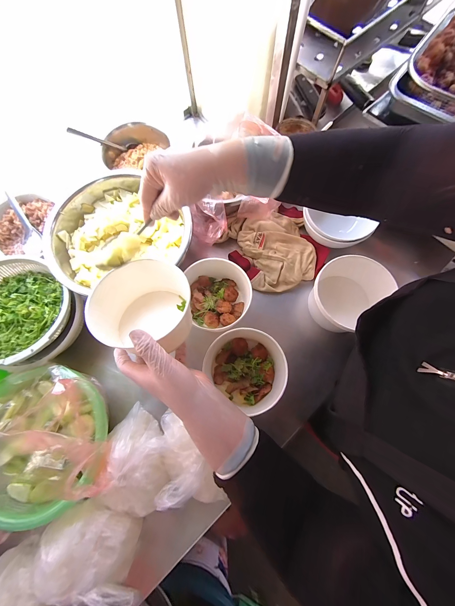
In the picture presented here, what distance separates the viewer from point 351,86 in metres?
0.51

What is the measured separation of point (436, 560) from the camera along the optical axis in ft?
0.43

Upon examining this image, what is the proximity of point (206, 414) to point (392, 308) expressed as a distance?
233 millimetres

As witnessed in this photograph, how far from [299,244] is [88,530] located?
600mm

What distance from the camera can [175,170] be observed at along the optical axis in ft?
0.85

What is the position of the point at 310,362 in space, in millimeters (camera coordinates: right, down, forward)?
(167, 119, 459)

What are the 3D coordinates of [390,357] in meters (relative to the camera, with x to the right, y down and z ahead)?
(0.162, 0.055, 0.228)

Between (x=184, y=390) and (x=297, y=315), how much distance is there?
32.3cm

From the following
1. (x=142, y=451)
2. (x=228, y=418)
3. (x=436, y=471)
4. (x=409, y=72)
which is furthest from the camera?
(x=409, y=72)

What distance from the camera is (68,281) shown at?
40.1 cm

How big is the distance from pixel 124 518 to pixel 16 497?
0.590ft

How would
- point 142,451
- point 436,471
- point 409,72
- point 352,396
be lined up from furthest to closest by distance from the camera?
point 409,72 → point 142,451 → point 352,396 → point 436,471

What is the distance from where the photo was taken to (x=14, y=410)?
1.235 ft

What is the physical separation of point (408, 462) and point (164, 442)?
312mm

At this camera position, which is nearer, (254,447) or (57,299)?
(254,447)

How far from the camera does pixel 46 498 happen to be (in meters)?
0.36

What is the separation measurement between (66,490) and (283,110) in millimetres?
722

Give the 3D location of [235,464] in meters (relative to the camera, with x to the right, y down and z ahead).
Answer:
(0.008, 0.178, 0.254)

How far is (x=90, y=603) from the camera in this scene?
0.957 ft

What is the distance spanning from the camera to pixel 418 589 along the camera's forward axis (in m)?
0.13

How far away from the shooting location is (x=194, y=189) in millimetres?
271

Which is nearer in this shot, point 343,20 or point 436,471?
point 436,471

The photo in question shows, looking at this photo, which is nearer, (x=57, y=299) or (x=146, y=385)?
(x=146, y=385)
